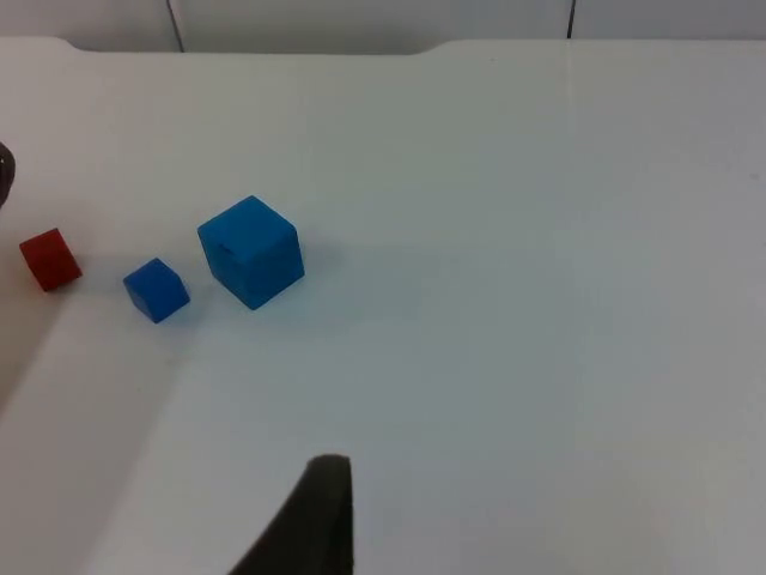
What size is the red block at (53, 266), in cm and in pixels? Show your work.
Actual size ≈ 3.8 cm
Edges: (38, 236), (62, 284)
Apparent size = √((62 − 38)² + (284 − 236)²) = 54 px
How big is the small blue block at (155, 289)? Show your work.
Actual size ≈ 3.7 cm
Edges: (141, 268), (171, 312)
Apparent size = √((171 − 141)² + (312 − 268)²) = 53 px
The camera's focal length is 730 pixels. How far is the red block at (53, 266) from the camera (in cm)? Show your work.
Distance = focal length × actual size / apparent size = 730 × 3.8 / 54 = 51.4 cm
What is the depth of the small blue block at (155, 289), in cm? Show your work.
Distance = focal length × actual size / apparent size = 730 × 3.7 / 53 = 51.0 cm
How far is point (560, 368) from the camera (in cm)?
46.7
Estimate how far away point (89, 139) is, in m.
0.655
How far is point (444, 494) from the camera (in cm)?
41.4
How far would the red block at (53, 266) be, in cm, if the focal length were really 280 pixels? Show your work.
Distance = focal length × actual size / apparent size = 280 × 3.8 / 54 = 19.7 cm
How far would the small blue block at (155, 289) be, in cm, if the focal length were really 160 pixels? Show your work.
Distance = focal length × actual size / apparent size = 160 × 3.7 / 53 = 11.2 cm
